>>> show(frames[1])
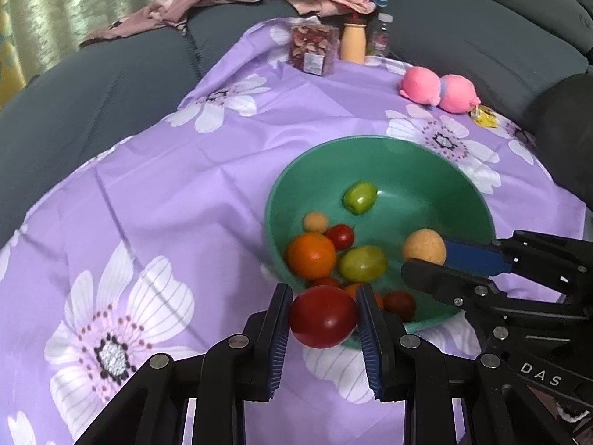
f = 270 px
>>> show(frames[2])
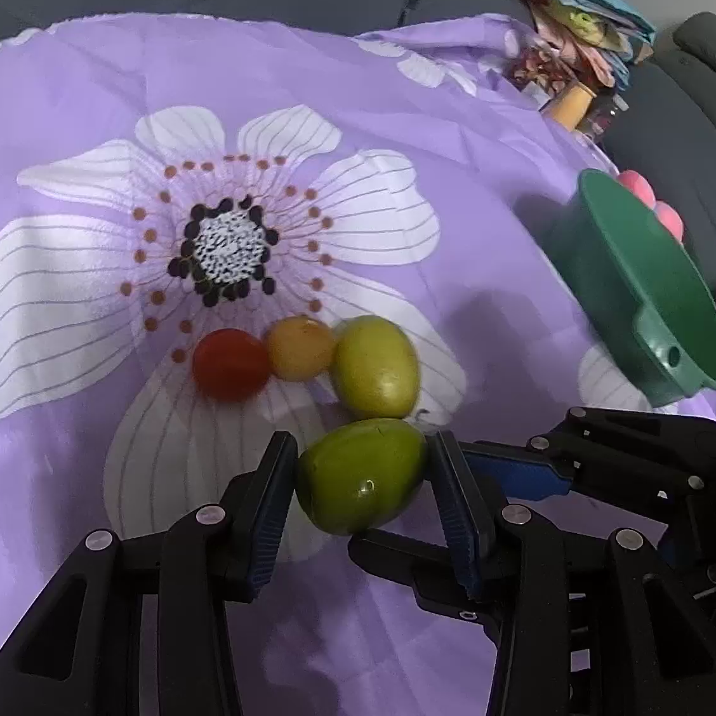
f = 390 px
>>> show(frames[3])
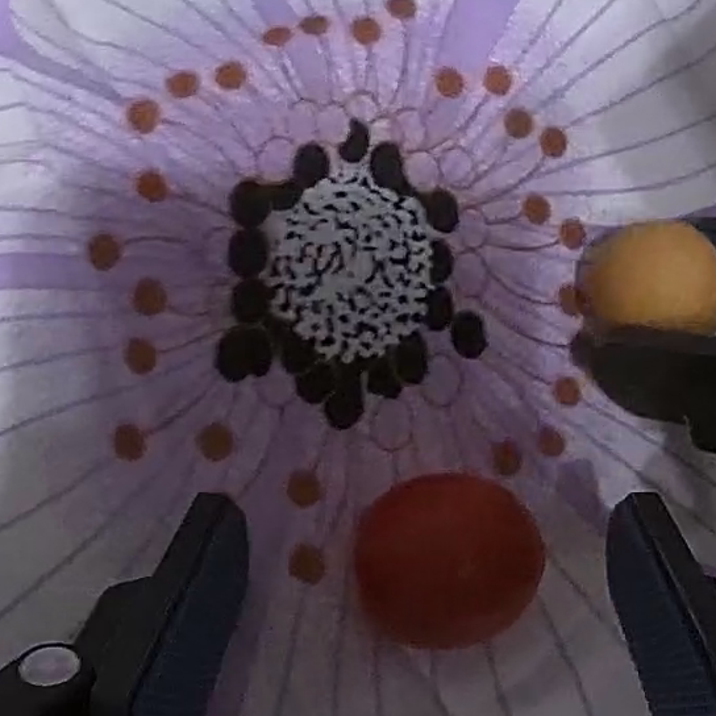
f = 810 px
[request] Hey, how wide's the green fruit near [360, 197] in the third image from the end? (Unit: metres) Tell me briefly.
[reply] Approximately 0.03 metres.
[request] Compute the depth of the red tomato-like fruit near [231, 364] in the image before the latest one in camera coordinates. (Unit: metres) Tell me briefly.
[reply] Close to 0.13 metres.
